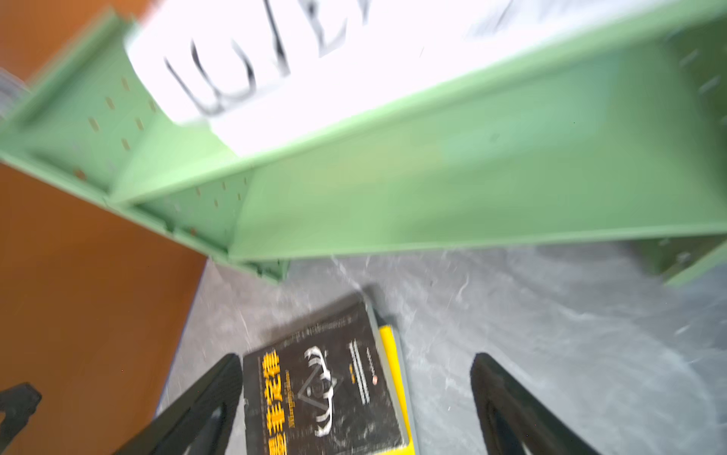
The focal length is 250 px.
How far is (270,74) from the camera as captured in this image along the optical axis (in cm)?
11.5

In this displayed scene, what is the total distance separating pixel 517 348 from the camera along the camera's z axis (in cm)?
27.3

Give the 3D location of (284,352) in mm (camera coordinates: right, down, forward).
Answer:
(-100, 177, 366)

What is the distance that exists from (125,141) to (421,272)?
0.392 meters

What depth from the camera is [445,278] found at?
34.1cm

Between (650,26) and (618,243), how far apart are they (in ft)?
0.922

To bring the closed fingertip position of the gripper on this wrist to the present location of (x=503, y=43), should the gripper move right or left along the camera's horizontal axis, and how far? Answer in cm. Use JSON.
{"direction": "right", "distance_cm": 5.3}

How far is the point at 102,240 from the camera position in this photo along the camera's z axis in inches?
19.42

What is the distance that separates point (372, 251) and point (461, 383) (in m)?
0.171

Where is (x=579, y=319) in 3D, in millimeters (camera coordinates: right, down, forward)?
(229, 95, 260)

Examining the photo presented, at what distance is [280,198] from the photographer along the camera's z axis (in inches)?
14.94

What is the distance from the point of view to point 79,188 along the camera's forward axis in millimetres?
249

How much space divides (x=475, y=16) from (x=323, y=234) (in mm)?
248

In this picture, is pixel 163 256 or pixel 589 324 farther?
pixel 163 256

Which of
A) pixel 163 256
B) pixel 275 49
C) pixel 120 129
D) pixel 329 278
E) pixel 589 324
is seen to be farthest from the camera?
pixel 163 256

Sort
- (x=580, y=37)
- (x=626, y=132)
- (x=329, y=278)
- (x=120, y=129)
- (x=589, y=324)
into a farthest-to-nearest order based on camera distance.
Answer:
(x=329, y=278)
(x=120, y=129)
(x=589, y=324)
(x=626, y=132)
(x=580, y=37)

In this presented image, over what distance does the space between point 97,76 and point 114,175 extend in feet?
0.322

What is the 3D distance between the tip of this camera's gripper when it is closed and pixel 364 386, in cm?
24.4

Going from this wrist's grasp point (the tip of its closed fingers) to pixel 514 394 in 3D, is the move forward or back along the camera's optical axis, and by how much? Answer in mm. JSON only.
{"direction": "back", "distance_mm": 23}

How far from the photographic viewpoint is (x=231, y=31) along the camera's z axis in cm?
10.3

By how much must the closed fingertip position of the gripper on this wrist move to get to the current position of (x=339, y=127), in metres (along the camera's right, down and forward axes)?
(-0.007, -0.095, 0.038)

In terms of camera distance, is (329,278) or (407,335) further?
(329,278)

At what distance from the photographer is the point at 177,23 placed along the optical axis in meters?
0.101

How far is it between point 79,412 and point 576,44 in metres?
0.724

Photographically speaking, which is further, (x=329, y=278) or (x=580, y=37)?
(x=329, y=278)

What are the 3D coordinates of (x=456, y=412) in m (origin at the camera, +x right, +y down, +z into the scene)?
(0.109, 0.192, 0.273)

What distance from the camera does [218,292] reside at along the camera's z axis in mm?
553
